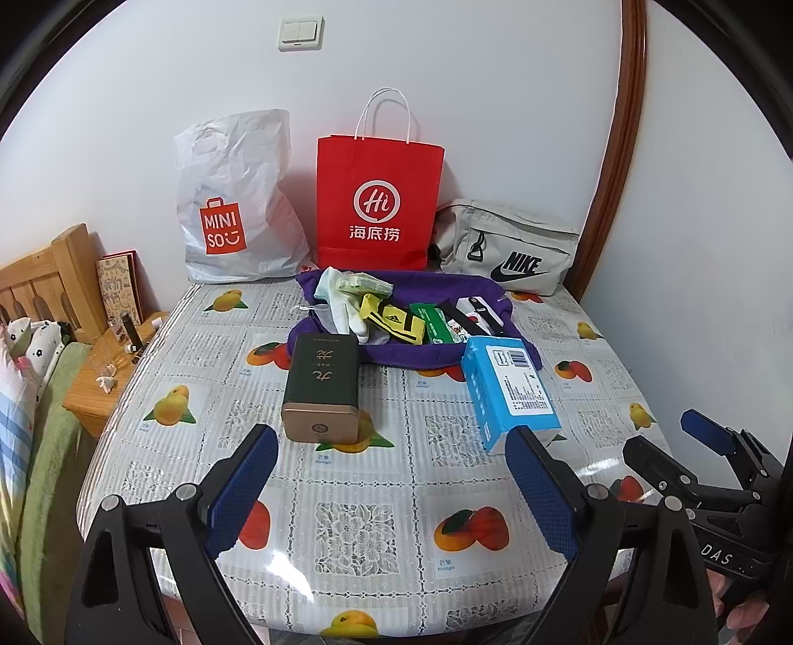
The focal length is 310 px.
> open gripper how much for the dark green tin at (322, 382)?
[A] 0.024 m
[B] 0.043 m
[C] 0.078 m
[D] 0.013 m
C
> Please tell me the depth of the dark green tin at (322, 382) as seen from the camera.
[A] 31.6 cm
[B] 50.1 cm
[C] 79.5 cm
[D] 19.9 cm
A
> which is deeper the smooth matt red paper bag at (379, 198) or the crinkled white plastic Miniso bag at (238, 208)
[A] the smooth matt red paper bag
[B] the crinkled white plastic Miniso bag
A
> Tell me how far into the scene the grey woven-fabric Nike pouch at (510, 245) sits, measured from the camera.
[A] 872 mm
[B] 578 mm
B
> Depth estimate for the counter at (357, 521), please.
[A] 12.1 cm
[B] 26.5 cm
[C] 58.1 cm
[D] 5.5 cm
B
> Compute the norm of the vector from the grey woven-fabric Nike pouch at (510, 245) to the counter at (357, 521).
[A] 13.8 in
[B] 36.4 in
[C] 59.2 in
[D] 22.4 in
D
